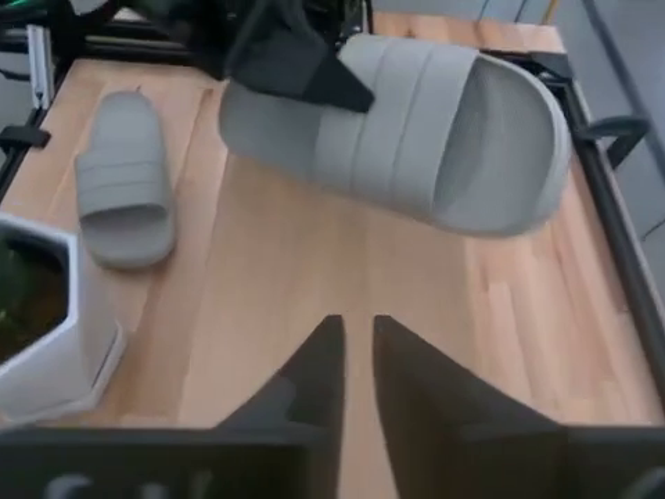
(1) By how much does the camera's distance to the point at x=651, y=186 exceed its distance to the point at x=457, y=204?
Solution: My estimate is 60.0 inches.
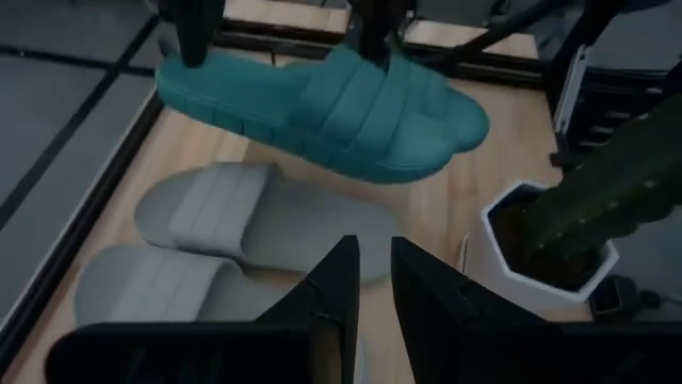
(2) By how much does the camera's distance to the point at x=48, y=128 exceed its distance to the point at x=557, y=270?
Solution: My estimate is 52.0 inches.
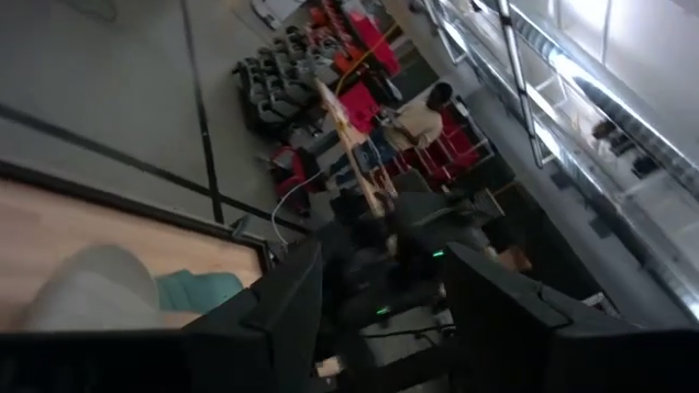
(3) By how much does the camera's distance to the point at x=531, y=237 exceed its distance to the point at x=609, y=104?
Solution: My estimate is 45.3 inches.
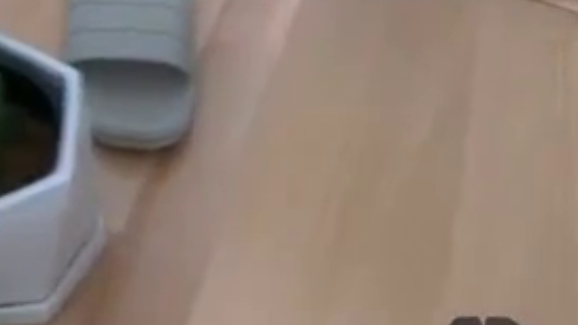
(4) By how much does the camera's distance to the point at x=559, y=56 exceed its distance to the point at x=536, y=292?
Solution: My estimate is 4.2 inches.
